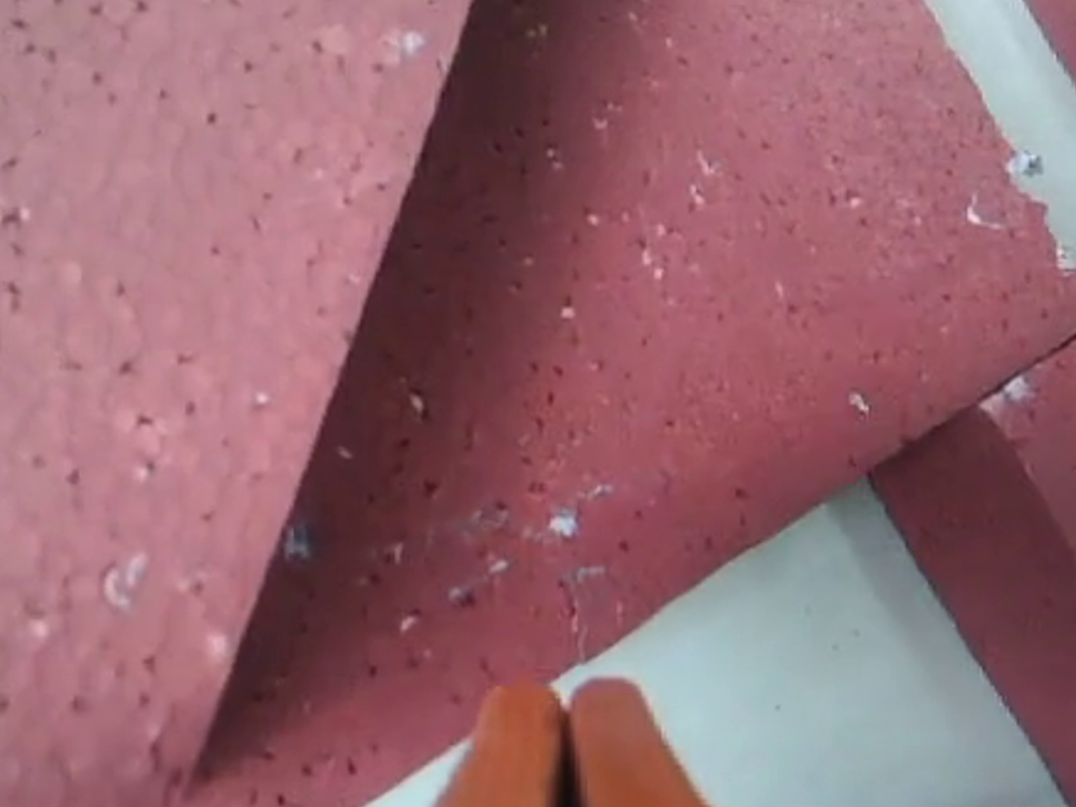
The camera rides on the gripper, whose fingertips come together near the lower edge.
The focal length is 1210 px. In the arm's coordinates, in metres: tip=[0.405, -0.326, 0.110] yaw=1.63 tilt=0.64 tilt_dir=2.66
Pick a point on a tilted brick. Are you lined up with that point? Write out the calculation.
Tilted brick: pixel (35, 285)
Spot straight below the gripper: (406, 741)
Offset right in the picture ≈ -0.053 m
Offset up in the picture ≈ 0.054 m
Picture right, in the arm's axes = (cos(yaw), sin(yaw)) = (cos(1.63), sin(1.63)) = (-0.059, 0.998)
Picture up, in the arm's axes = (-sin(yaw), cos(yaw)) = (-0.998, -0.059)
Move = offset right × picture right + offset up × picture up = -0.053 × (-0.059, 0.998) + 0.054 × (-0.998, -0.059) = (-0.051, -0.056) m
Goal = tip + move = (0.405, -0.326) + (-0.051, -0.056) = (0.354, -0.382) m
Distance to move = √((-0.051)² + (-0.056)²) = 0.076 m
Lined up (within 0.02 m)? 0.076 ≥ 0.02, so no
